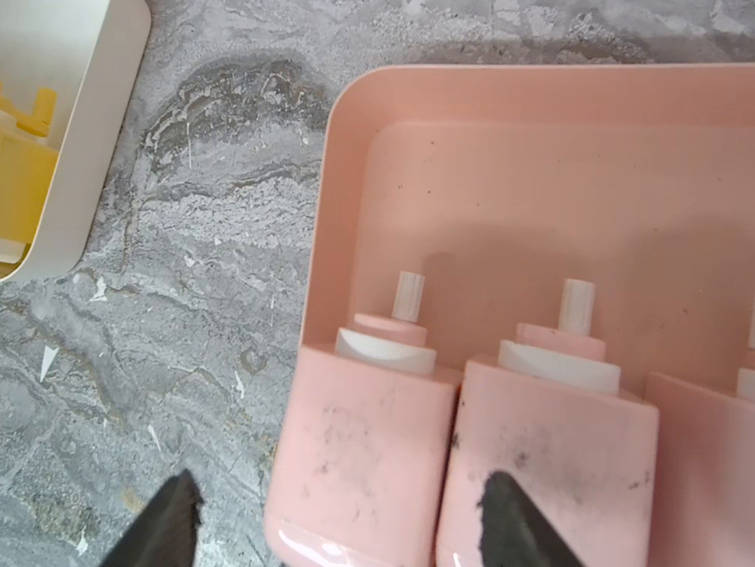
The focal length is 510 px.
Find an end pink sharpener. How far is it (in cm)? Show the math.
Pixel: (368, 416)
Edges: (284, 421), (447, 446)
Apparent span = √((447 − 284)² + (446 − 421)²) = 165 px
Real span ≈ 5.2 cm
Distance from the camera = focal length × real span ÷ apparent span = 510 × 5.2 ÷ 165 = 16.1 cm
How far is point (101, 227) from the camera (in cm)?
30.3
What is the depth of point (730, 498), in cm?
13.0
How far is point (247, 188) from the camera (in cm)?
27.9
